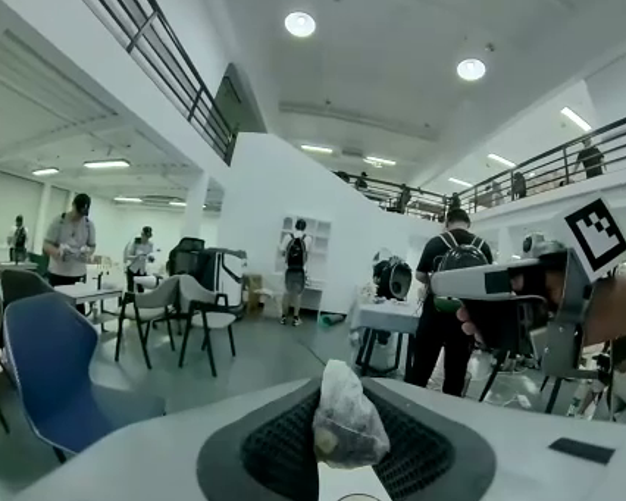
Operator: Which is further into the scene, the spot at (235, 203) or the spot at (181, 93)?
Robot: The spot at (235, 203).
Operator: I want to know how far the spot at (331, 269) is from the camera. Measure in feet.
Robot: 15.4 feet.
Operator: how far away is the spot at (252, 128) from the camera in this shot
Measure in feet.
Robot: 25.3 feet.
Operator: What's the depth of the spot at (485, 372) in this frame? Measure in feet.
Robot: 7.3 feet.
Operator: Depth reading at the spot at (194, 99)? Measure in feet.
Robot: 11.1 feet.
Operator: Let me know the depth of the spot at (228, 375). Measure in feet.
Robot: 6.1 feet.
